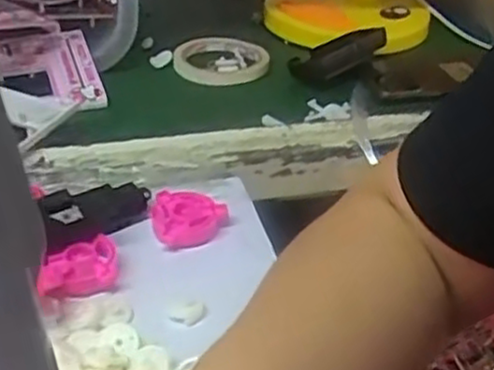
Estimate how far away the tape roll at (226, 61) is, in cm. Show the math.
Edges: (173, 61), (269, 61)
Physical span ≈ 10.2 cm
Span in the image = 269 − 173 = 96 px
Focal length ≈ 740 px
Depth = focal length × physical span / span in the image = 740 × 10.2 / 96 = 78.6 cm
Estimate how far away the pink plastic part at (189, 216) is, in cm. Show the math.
Edges: (149, 218), (228, 218)
Physical span ≈ 5.8 cm
Span in the image = 228 − 149 = 79 px
Depth = focal length × physical span / span in the image = 740 × 5.8 / 79 = 54.3 cm
